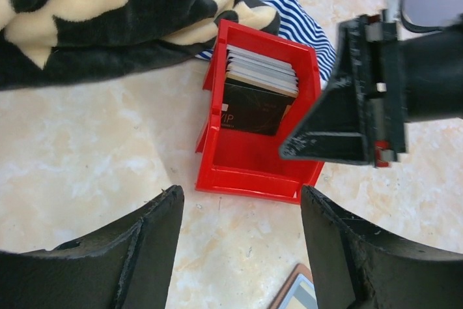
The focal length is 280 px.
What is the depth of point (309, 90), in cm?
31.6
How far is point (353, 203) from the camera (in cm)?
35.6
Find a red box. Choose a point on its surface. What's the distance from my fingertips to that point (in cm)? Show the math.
Where the fingertips would meet: at (241, 193), depth: about 14.9 cm
Red box: at (264, 175), depth: about 27.4 cm
Forward = object depth - fingertip depth = 27.4 - 14.9 = 12.5 cm
Right of the fingertips: about 2.2 cm
Down from the fingertips: about -0.1 cm
Straight-line distance = sqrt(forward^2 + right^2 + down^2) = sqrt(12.5^2 + 2.2^2 + (-0.1)^2) = 12.7 cm
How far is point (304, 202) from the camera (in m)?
0.14
